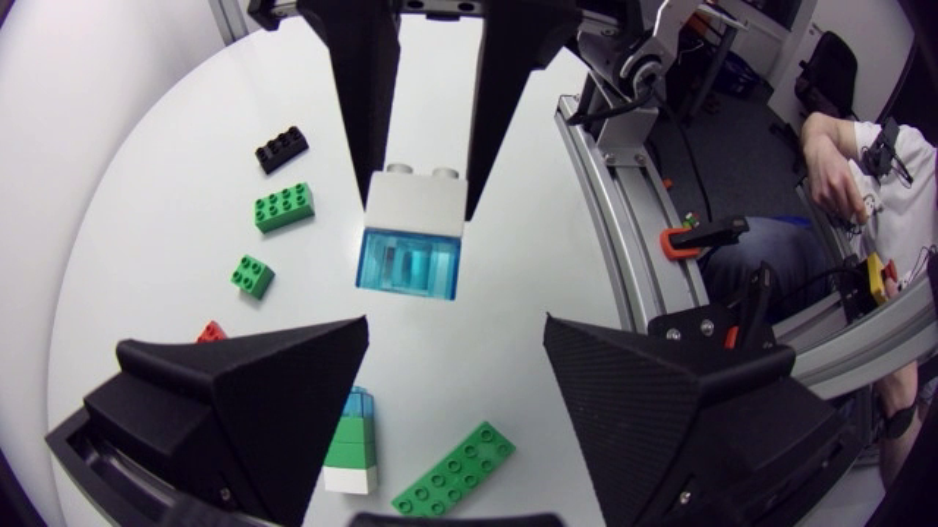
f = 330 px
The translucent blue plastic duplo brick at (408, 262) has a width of 1.9 cm.
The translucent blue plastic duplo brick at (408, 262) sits 10.1 cm from the camera.
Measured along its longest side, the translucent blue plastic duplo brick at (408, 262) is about 3.1 cm.
